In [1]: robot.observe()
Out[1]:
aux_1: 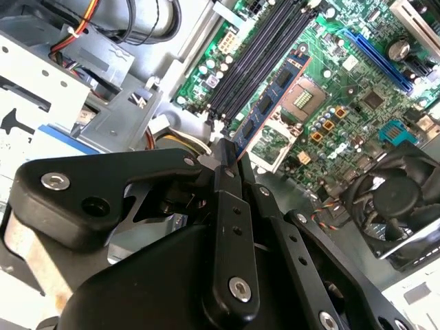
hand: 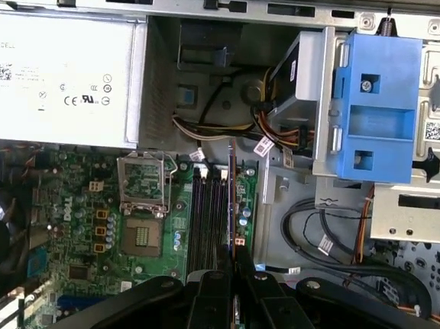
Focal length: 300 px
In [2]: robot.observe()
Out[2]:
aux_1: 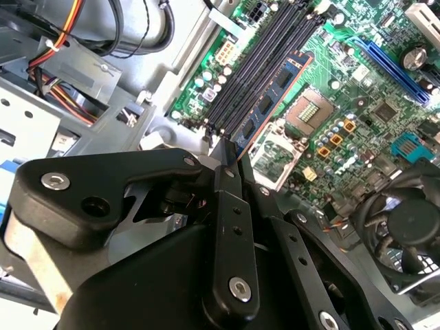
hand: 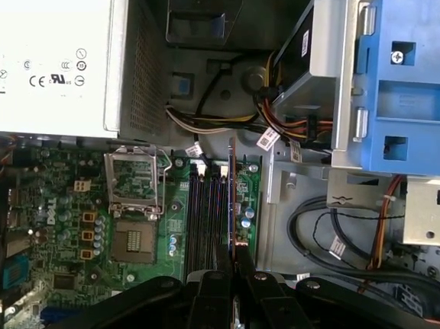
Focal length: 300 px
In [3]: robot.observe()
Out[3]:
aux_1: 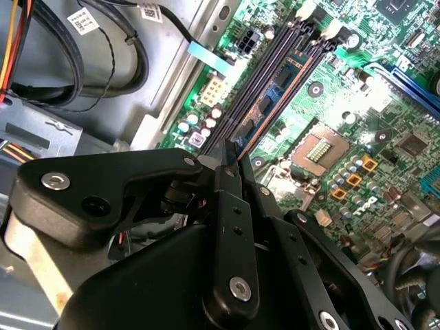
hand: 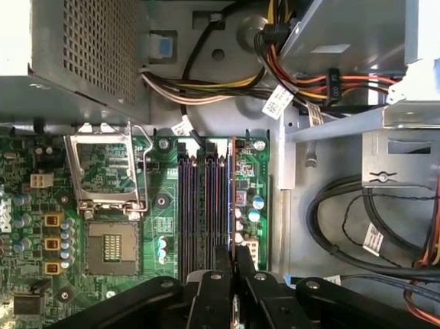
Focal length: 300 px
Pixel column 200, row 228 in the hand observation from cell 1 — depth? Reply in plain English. The camera is 12.6 inches from pixel column 200, row 228 in the hand observation from cell 1.
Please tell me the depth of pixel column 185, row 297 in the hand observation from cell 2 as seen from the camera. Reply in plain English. 4.2 inches, roughly.
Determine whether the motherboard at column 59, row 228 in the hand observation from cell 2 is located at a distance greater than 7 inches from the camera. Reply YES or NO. YES
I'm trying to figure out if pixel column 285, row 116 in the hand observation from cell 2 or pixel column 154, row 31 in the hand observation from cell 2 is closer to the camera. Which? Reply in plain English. Looks like pixel column 154, row 31 in the hand observation from cell 2.
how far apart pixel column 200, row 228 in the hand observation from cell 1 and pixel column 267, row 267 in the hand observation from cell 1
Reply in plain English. Looks like 3.3 inches.
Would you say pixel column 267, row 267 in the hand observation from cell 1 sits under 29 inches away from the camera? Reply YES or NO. YES
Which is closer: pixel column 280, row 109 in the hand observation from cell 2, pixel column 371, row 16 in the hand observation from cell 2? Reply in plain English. That would be pixel column 371, row 16 in the hand observation from cell 2.
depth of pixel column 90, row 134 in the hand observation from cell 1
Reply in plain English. Roughly 7.1 inches.
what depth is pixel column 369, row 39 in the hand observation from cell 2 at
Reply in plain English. 5.7 inches from the camera.
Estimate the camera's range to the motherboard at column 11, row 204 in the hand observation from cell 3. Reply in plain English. 9.0 inches.
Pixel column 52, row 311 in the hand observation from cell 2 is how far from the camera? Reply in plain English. The depth is 11.6 inches.
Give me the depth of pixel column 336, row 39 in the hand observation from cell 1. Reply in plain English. It's 7.0 inches away.
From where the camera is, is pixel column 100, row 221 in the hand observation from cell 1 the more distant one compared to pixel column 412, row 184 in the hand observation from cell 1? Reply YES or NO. YES
